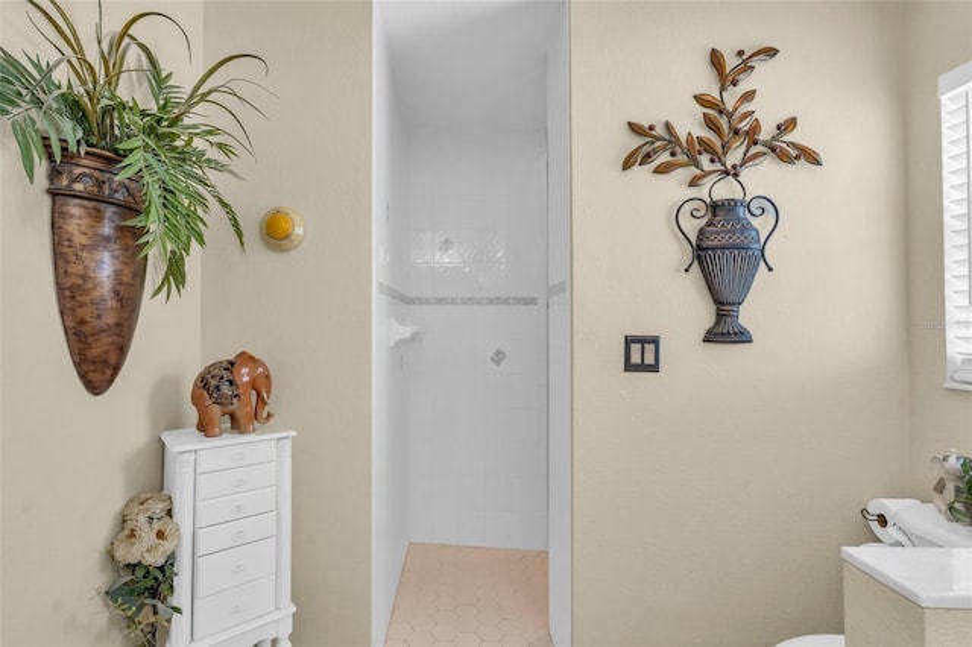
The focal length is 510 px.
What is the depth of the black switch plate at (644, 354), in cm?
173.8
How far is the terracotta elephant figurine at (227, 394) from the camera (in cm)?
154.8
